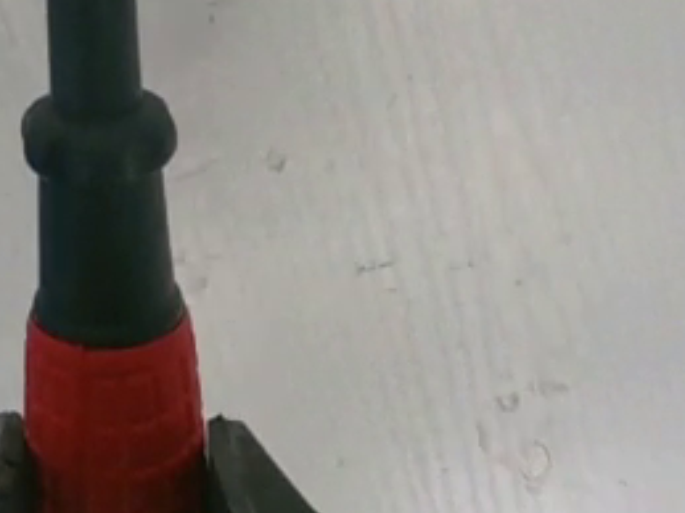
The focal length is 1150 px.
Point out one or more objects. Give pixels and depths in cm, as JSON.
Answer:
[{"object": "screwdriver", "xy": [99, 210], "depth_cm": 11.5}]

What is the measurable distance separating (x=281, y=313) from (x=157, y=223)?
13.4 cm

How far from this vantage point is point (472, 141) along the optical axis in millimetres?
240

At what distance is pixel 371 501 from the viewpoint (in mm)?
279

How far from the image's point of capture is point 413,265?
25.1 centimetres

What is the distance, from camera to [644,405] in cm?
27.3

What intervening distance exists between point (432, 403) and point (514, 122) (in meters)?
0.07

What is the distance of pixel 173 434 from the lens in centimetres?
12.9

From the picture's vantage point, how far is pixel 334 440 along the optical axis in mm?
270

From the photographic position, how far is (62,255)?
11.9 centimetres

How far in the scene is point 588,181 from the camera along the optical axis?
0.25 metres

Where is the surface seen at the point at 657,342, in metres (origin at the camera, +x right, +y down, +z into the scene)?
(0.067, 0.019, 0.266)

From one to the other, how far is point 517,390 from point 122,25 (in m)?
0.18

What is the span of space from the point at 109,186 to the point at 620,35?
0.14 m

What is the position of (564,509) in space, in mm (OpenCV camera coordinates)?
(51, 60, 284)
